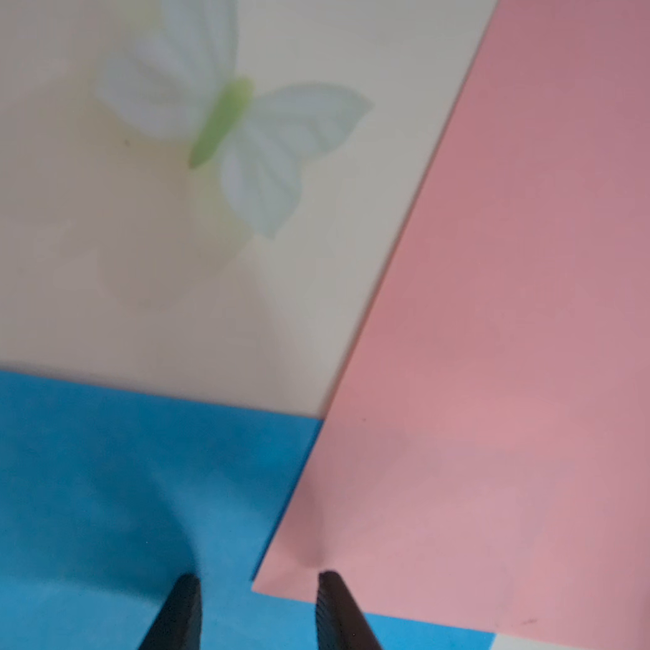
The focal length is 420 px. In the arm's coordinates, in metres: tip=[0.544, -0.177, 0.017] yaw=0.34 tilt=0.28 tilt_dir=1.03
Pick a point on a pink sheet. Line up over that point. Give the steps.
Pink sheet: at (606, 394)
Going straight down, the gripper lands at: (258, 572)
Gap right in the picture ≈ 0.095 m
Gap up in the picture ≈ 0.035 m
Picture right, in the arm's axes = (cos(yaw), sin(yaw)) = (cos(0.34), sin(0.34)) = (0.943, 0.333)
Picture up, in the arm's axes = (-sin(yaw), cos(yaw)) = (-0.333, 0.943)
Move = gap right × picture right + gap up × picture up = 0.095 × (0.943, 0.333) + 0.035 × (-0.333, 0.943) = (0.078, 0.065) m
Target = tip + move = (0.544, -0.177) + (0.078, 0.065) = (0.622, -0.112) m
Distance to move = √(0.078² + 0.065²) = 0.102 m
Lined up before the move (within 0.02 m)? 0.102 ≥ 0.02, so no
